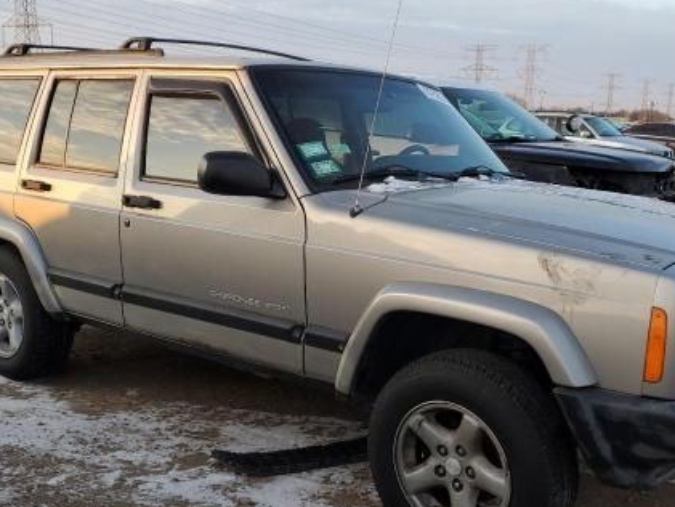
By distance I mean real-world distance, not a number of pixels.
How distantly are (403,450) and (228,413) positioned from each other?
5.81 ft

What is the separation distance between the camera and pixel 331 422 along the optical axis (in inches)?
184

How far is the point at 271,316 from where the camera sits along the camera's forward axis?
12.4ft

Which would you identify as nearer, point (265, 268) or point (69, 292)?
point (265, 268)

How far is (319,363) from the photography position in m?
3.65

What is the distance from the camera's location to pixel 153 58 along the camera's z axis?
4.48 meters

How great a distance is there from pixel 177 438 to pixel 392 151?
1.81 meters

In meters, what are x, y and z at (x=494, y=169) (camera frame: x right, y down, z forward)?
(0.82, -0.44, 4.51)

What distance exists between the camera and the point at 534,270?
9.78ft

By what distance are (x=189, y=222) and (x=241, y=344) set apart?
611 millimetres

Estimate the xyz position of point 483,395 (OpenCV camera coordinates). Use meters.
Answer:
(0.51, 0.49, 2.98)

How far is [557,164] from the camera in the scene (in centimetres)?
873

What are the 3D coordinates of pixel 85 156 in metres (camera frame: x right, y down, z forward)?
(-1.32, -0.51, 4.69)

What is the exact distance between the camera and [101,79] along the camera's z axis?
4697 mm

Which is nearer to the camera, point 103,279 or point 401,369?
point 401,369

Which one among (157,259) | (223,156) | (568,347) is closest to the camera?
(568,347)

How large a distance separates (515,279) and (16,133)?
132 inches

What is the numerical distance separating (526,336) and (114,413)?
108 inches

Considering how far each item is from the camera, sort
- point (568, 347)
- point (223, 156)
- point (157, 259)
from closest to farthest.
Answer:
point (568, 347) → point (223, 156) → point (157, 259)

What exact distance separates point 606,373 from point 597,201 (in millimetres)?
1219

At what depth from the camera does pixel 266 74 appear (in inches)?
159

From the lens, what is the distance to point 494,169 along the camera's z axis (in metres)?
4.51
